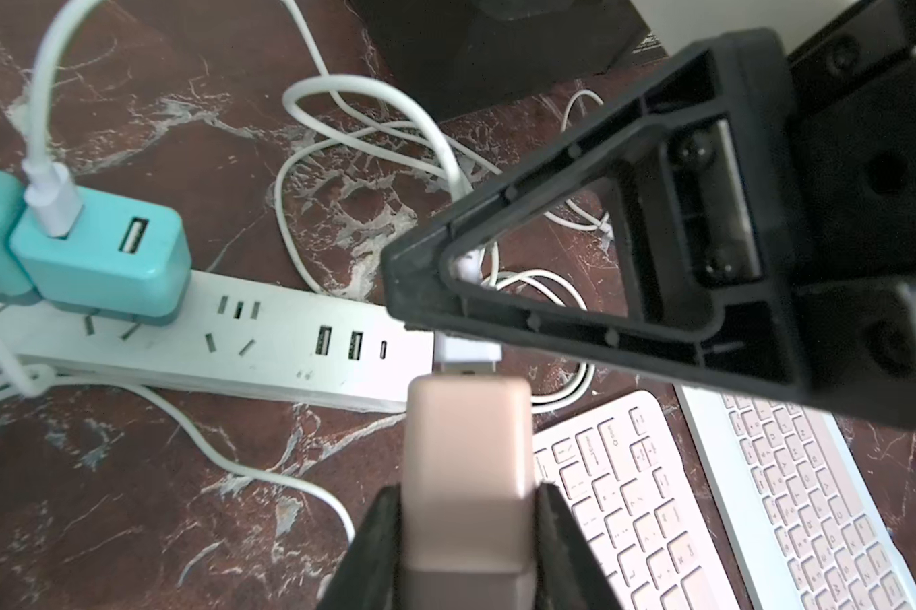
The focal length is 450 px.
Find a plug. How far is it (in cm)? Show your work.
Pixel: (114, 271)
Opposite edges: (87, 311), (114, 194)
Apparent size = √((114 - 87)² + (311 - 194)²) = 120 px
Real size ≈ 4.0 cm
Depth = focal length × real size / apparent size = 450 × 4.0 / 120 = 15.0 cm
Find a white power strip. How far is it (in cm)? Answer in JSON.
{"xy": [262, 341], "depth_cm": 18.9}
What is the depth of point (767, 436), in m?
0.316
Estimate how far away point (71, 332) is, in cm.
16.5
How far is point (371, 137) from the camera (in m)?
0.286
